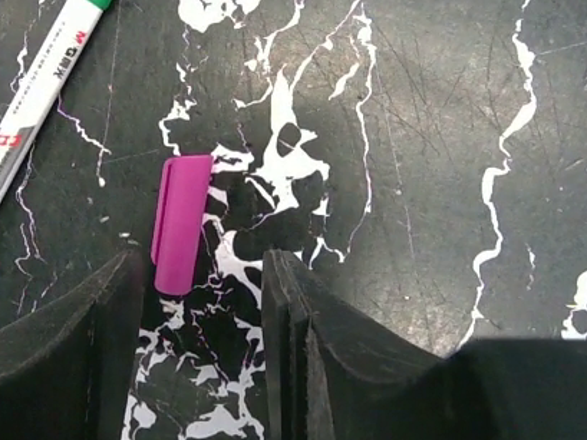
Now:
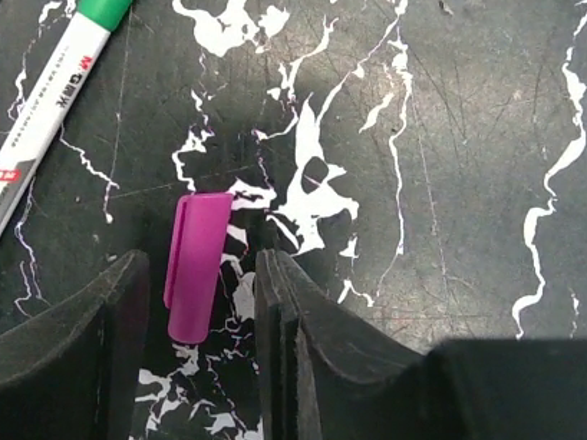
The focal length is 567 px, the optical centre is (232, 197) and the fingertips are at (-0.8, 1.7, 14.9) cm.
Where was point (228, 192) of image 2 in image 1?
[210, 156]
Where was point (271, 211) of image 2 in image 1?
[250, 173]
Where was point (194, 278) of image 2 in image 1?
[178, 236]
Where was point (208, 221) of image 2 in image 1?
[191, 183]
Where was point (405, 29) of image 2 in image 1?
[369, 4]
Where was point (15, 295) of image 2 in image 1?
[15, 255]
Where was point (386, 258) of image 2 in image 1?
[356, 216]
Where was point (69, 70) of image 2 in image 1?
[65, 44]
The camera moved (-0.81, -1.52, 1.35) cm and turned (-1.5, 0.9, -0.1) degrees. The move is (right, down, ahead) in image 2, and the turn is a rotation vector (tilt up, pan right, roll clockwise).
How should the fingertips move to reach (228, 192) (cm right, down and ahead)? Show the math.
Same point in image 1: (210, 156)
Lens distortion: small
Without the rotation = (210, 156) rotated by (1.5, -0.9, 0.1) degrees = (201, 141)
Parallax in y = 141 - 192 = -51 px
Pixels from centre = 141 - 197 = -56 px
Depth = (focal length · move down - pixels from centre · move ahead) / parallax = (567 · (-1.52) - (-56) · 1.35) / (-51) = (-861.84 - (-75.6)) / (-51) = -786.24 / (-51) = 15.4 cm
Right of the camera = (x - centre x) · depth / focal length = (228 - 232) · 15.4 / 567 = -0.1 cm
Down from the camera = (y - centre y) · depth / focal length = (192 - 197) · 15.4 / 567 = -0.1 cm
Offset = (right, down, depth) - fingertips = (-0.1, -0.1, 15.4) - (-0.8, 1.7, 14.9) = (0.7, -1.8, 0.5) cm
Would the fingertips close on that exact spot? no
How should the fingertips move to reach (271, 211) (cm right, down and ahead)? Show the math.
Same point in image 1: (250, 173)
Lens distortion: small
Without the rotation = (250, 173) rotated by (1.5, -0.9, 0.1) degrees = (241, 158)
Parallax in y = 158 - 211 = -53 px
Pixels from centre = 158 - 197 = -39 px
Depth = (focal length · move down - pixels from centre · move ahead) / parallax = (567 · (-1.52) - (-39) · 1.35) / (-53) = (-861.84 - (-52.65)) / (-53) = -809.19 / (-53) = 15.3 cm
Right of the camera = (x - centre x) · depth / focal length = (271 - 232) · 15.3 / 567 = 1.1 cm
Down from the camera = (y - centre y) · depth / focal length = (211 - 197) · 15.3 / 567 = 0.4 cm
Offset = (right, down, depth) - fingertips = (1.1, 0.4, 15.3) - (-0.8, 1.7, 14.9) = (1.9, -1.3, 0.4) cm
Would the fingertips close on that exact spot? maybe
